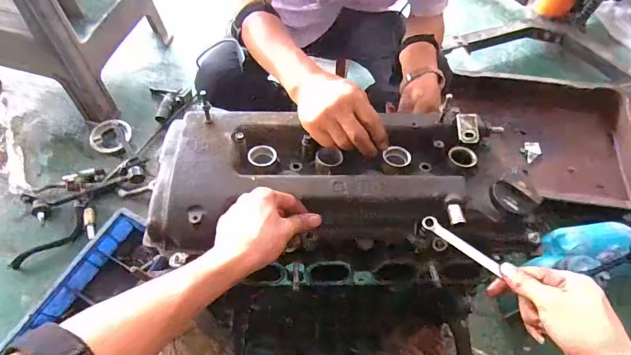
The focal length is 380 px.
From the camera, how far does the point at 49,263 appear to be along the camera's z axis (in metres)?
0.990

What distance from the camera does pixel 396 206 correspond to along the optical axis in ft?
1.546

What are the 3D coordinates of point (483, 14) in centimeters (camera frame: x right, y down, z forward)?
(69.1, -67.1, 158.4)

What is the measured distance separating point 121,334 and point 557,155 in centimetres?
130.8

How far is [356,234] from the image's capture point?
0.481 metres

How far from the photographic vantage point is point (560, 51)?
4.589 feet

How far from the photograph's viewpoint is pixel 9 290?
0.952 meters

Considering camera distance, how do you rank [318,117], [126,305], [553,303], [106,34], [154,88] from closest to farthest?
[126,305]
[553,303]
[318,117]
[106,34]
[154,88]

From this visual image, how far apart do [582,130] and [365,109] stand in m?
1.059

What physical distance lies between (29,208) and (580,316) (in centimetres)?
121.9

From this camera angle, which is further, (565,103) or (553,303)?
(565,103)

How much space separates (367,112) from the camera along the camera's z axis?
18.29 inches

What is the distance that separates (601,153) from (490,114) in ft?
1.138

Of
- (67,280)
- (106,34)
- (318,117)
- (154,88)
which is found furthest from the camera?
(154,88)

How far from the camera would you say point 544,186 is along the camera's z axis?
1.201 m

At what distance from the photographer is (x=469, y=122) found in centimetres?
48.2

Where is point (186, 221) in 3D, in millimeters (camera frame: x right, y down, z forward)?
(-149, 51, 437)

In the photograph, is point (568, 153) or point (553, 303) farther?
point (568, 153)

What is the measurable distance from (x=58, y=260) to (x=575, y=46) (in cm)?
178.9

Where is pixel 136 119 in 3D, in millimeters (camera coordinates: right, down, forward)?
(-623, -202, 1314)

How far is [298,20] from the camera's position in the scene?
2.968 feet

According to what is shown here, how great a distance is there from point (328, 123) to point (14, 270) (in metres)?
0.976

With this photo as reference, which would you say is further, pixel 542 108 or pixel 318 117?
pixel 542 108
